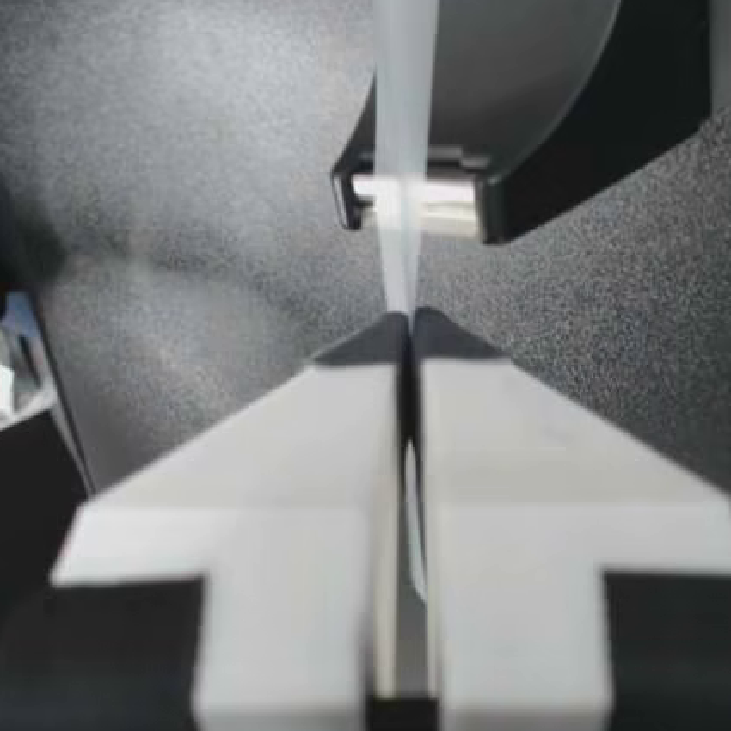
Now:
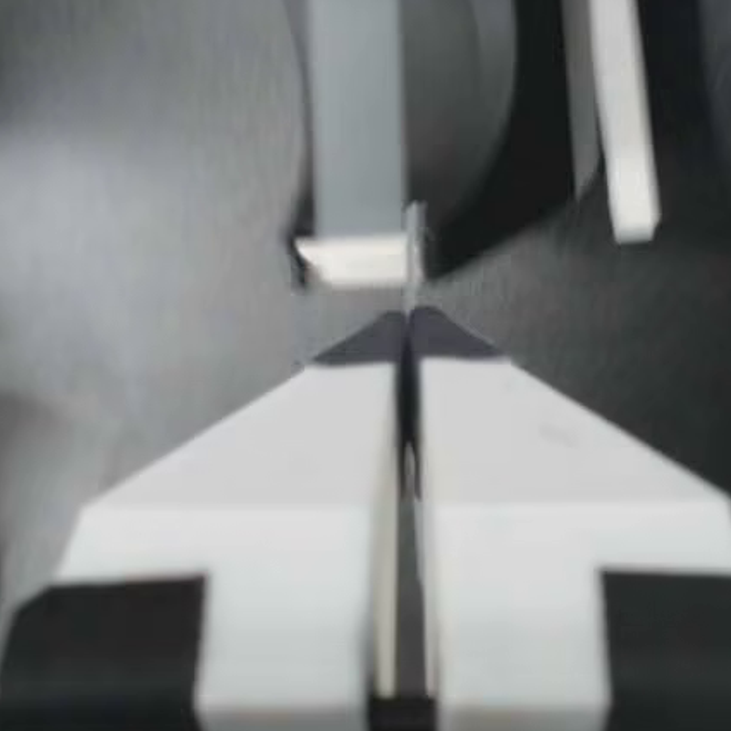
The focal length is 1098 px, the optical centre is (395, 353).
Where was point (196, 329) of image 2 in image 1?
[303, 214]
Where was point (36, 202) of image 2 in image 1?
[146, 59]
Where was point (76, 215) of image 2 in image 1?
[183, 78]
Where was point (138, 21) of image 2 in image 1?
out of view
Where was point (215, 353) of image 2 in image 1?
[322, 242]
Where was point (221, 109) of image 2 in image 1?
out of view
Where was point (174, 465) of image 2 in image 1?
on the gripper
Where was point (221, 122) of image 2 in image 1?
out of view
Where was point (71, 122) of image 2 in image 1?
out of view
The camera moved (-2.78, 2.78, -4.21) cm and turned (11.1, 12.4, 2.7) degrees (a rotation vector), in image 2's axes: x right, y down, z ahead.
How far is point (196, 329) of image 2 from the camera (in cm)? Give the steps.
Same point in image 1: (303, 214)
Lens distortion: small
Without the rotation = (303, 214) rotated by (-11.1, -12.4, -2.7) degrees = (54, 437)
Disparity in x = 54 - 196 = -142 px
Pixels from centre = 54 - 395 = -341 px
Depth = (focal length × move right - pixels from centre × move ahead) / disparity = (1098 × (-2.78) - (-341) × (-4.21)) / (-142) = (-3052.44 - 1435.61) / (-142) = -4488.05 / (-142) = 31.6 cm
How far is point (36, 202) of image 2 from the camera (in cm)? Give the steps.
Same point in image 1: (146, 59)
Lens distortion: small
Without the rotation = (146, 59) rotated by (-11.1, -12.4, -2.7) degrees = (-118, 284)
Disparity in x = -118 - 36 = -154 px
Pixels from centre = -118 - 395 = -513 px
Depth = (focal length × move right - pixels from centre × move ahead) / disparity = (1098 × (-2.78) - (-513) × (-4.21)) / (-154) = (-3052.44 - 2159.73) / (-154) = -5212.17 / (-154) = 33.8 cm
